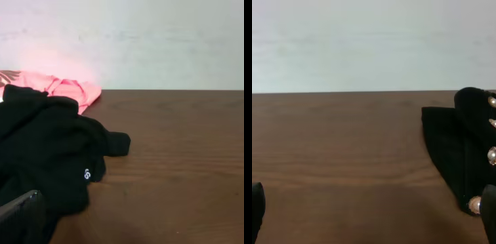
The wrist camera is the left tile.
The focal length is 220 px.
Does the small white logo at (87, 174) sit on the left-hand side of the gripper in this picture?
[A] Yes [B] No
A
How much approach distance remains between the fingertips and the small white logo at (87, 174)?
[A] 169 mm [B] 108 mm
A
